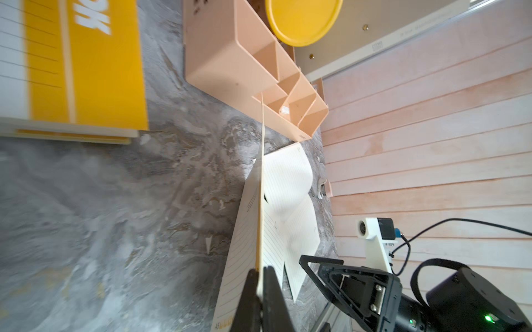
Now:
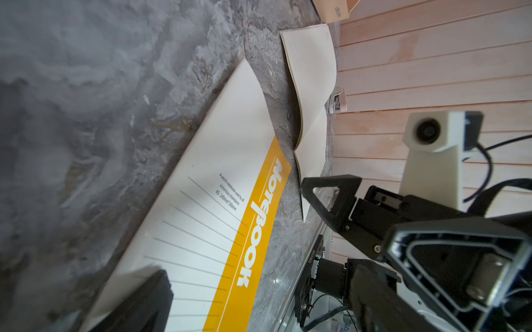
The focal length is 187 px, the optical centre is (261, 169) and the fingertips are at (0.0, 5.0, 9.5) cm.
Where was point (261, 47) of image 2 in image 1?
[238, 174]
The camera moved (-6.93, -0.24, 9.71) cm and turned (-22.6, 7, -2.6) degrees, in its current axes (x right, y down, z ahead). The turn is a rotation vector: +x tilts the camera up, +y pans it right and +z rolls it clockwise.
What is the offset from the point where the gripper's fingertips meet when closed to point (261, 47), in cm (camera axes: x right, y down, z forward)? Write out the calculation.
In image 1: (238, 174)
Lens distortion: small
Without the rotation = (238, 174) rotated by (22.6, -7, 2.6) degrees = (213, 94)
Parallax in x = 213 - 261 = -48 px
Pixels from centre = 213 - 261 = -48 px
Depth = (focal length · move right - pixels from centre · move ahead) / parallax = (187 · (-6.93) - (-48) · 9.71) / (-48) = (-1295.91 - (-466.08)) / (-48) = -829.83 / (-48) = 17.3 cm
Right of the camera ≈ 0.1 cm
Down from the camera ≈ -10.6 cm
Offset = (right, down, depth) - fingertips = (0.1, -10.6, 17.3) - (0.0, 5.0, 9.5) = (0.1, -15.6, 7.8) cm
Is that point where the fingertips would close? no
